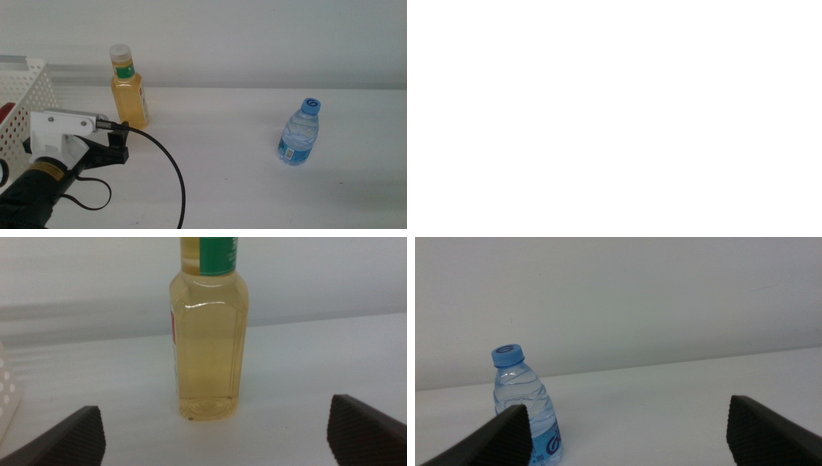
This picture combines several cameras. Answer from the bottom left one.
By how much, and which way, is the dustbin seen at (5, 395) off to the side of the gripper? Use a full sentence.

The lateral offset of the dustbin seen at (5, 395) from the gripper fingertips is 192 mm to the left.

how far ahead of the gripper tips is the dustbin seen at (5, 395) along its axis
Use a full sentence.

Only counting the approach direction, the dustbin seen at (5, 395) is forward of the fingertip plane by 141 mm.

